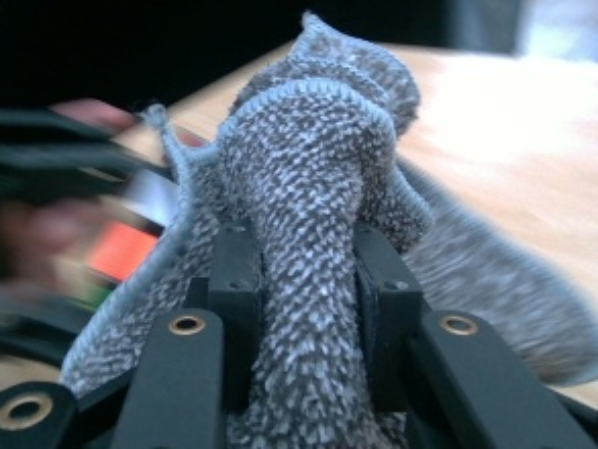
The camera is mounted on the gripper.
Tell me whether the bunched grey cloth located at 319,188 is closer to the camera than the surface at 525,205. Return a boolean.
True
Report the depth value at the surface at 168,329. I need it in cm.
6.7 centimetres or so.
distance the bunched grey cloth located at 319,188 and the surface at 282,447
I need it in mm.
I'd say 47 millimetres.
